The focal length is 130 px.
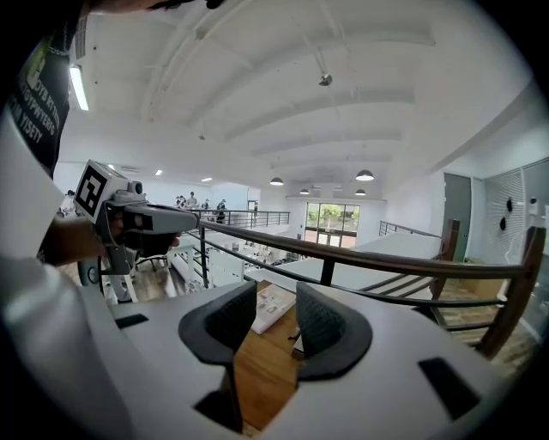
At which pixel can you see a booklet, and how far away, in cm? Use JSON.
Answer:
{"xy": [273, 307], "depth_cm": 52.3}

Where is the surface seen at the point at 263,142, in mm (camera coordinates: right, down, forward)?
(-446, -3098, 4676)

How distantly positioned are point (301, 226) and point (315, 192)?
200.9 centimetres

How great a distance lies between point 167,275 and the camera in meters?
1.827

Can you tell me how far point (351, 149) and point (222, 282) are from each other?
18.464 ft

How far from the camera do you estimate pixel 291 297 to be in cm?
59.7

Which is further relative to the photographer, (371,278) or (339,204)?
(339,204)

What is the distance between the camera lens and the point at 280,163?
609.6 cm

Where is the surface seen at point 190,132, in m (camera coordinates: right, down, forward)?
(-2.926, -3.012, 3.480)

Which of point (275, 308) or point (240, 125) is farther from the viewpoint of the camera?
point (240, 125)

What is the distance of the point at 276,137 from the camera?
14.031ft

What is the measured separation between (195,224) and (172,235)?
0.054 metres

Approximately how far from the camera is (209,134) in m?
3.964

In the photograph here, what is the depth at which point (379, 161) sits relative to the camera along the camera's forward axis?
4237 millimetres

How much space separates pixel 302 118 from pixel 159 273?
5040 millimetres

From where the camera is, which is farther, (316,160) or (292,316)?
(316,160)

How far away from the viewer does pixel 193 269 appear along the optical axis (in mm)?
1409

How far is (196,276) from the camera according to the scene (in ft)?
5.350
